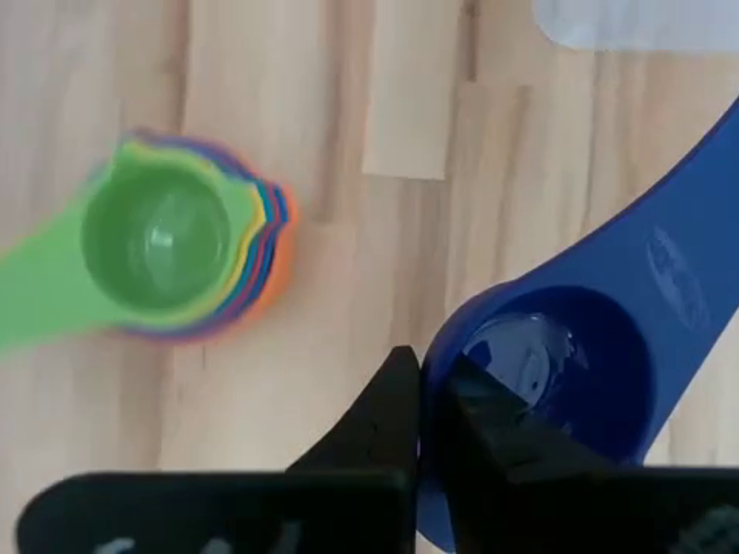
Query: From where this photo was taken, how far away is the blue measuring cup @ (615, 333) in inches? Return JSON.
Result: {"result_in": 4.3}
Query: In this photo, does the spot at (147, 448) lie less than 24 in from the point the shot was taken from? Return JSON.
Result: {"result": true}
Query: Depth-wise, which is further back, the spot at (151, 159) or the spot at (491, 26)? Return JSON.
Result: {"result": "spot at (491, 26)"}
